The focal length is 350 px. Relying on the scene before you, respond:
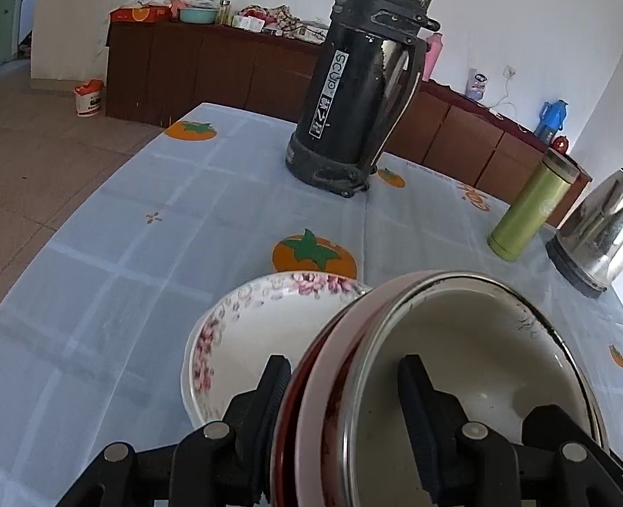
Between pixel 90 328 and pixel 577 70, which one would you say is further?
pixel 577 70

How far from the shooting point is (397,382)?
0.107 meters

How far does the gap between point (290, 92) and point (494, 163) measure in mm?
1414

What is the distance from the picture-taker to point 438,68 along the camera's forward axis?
2.069m

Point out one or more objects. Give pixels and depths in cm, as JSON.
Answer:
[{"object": "floral white ceramic plates", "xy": [249, 338], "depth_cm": 25.1}, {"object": "nested white enamel bowls", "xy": [488, 347], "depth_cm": 11.2}]

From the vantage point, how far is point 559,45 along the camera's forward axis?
1696mm

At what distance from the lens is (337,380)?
0.079 metres

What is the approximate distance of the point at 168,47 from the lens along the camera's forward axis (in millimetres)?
1871

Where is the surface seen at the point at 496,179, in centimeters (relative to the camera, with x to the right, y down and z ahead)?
(125.6, -52.5, 208.9)

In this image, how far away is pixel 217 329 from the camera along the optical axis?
232 millimetres

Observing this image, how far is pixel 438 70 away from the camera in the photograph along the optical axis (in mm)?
2075

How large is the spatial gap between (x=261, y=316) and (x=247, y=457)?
0.195 m

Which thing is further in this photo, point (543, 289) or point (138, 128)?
point (138, 128)

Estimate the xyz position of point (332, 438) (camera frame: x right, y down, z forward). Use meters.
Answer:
(0.004, 0.040, 0.067)

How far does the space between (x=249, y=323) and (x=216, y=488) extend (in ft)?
0.648

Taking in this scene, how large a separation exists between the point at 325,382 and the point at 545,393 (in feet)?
0.295

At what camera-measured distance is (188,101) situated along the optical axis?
211.8 cm

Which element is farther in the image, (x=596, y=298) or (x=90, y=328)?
(x=596, y=298)
